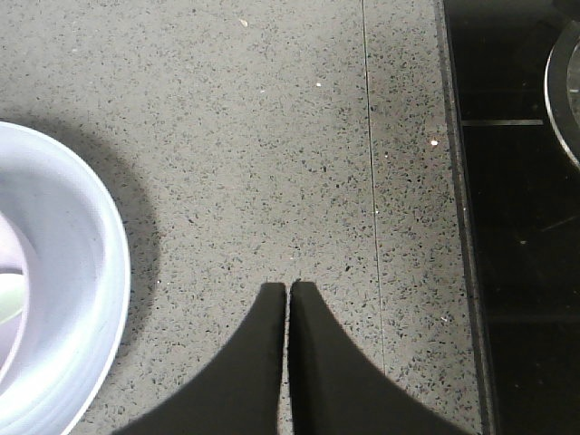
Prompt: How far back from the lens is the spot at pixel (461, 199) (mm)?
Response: Approximately 294 mm

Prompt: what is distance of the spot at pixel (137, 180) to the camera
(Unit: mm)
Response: Approximately 308 mm

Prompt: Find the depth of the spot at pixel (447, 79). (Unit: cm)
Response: Approximately 32.3 cm

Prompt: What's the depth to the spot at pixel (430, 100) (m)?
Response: Approximately 0.319 m

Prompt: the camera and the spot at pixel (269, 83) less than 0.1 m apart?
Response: Nope

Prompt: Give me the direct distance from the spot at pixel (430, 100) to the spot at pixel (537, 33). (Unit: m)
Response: Approximately 0.095 m

